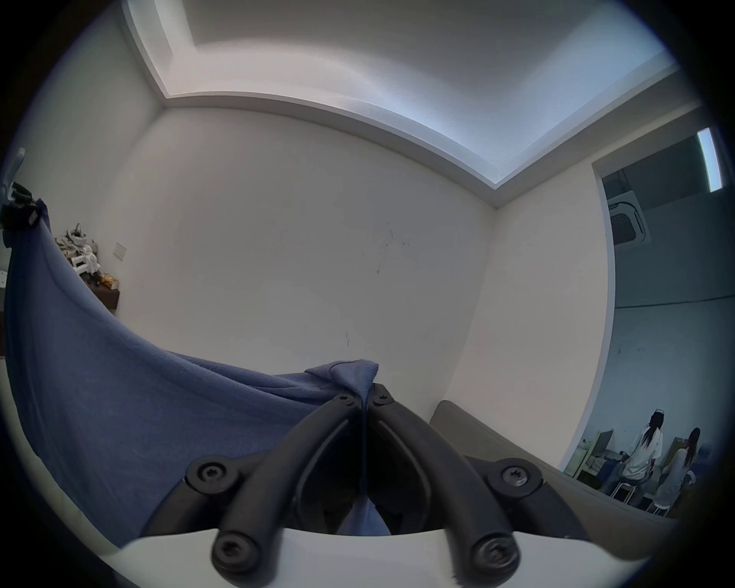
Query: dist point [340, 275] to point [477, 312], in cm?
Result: ~84.5 centimeters
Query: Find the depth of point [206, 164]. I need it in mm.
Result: Roughly 1020 millimeters from the viewpoint.
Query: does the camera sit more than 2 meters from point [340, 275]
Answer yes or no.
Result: no
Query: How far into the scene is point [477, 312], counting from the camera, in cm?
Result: About 122.5 centimeters.
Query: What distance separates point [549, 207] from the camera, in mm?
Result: Looks like 847 millimeters.
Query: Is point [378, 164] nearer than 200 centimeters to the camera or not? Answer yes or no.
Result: yes
